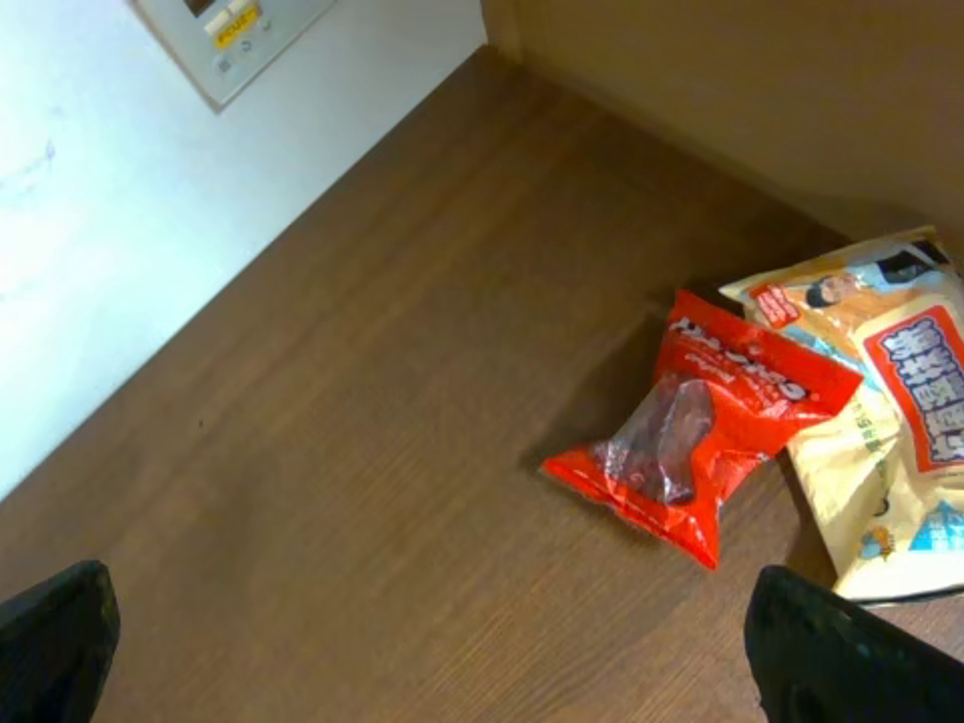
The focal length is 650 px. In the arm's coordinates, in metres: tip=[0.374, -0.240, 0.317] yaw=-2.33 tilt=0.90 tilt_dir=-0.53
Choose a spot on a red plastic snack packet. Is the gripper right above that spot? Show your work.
Red plastic snack packet: pixel (748, 388)
Going straight down, the gripper lands at: (579, 650)
Gap right in the image ≈ 0.106 m
Gap up in the image ≈ 0.131 m
Image right, in the arm's axes = (cos(yaw), sin(yaw)) = (cos(-2.33), sin(-2.33)) = (-0.688, -0.725)
Image up, in the arm's axes = (-sin(yaw), cos(yaw)) = (0.725, -0.688)
Move = gap right × image right + gap up × image up = 0.106 × (-0.688, -0.725) + 0.131 × (0.725, -0.688) = (0.022, -0.167) m
Goal = tip + move = (0.374, -0.240) + (0.022, -0.167) = (0.396, -0.407) m
Length of the move = √(0.022² + (-0.167)²) = 0.168 m
Lined up (within 0.02 m)? 0.168 ≥ 0.02, so no
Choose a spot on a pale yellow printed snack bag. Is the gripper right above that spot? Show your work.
Pale yellow printed snack bag: pixel (944, 523)
Going straight down, the gripper lands at: (579, 650)
Gap right in the image ≈ 0.183 m
Gap up in the image ≈ 0.055 m
Image right, in the arm's axes = (cos(yaw), sin(yaw)) = (cos(-2.33), sin(-2.33)) = (-0.688, -0.725)
Image up, in the arm's axes = (-sin(yaw), cos(yaw)) = (0.725, -0.688)
Move = gap right × image right + gap up × image up = 0.183 × (-0.688, -0.725) + 0.055 × (0.725, -0.688) = (-0.086, -0.171) m
Goal = tip + move = (0.374, -0.240) + (-0.086, -0.171) = (0.288, -0.411) m
Length of the move = √((-0.086)² + (-0.171)²) = 0.191 m
Lined up (within 0.02 m)? 0.191 ≥ 0.02, so no
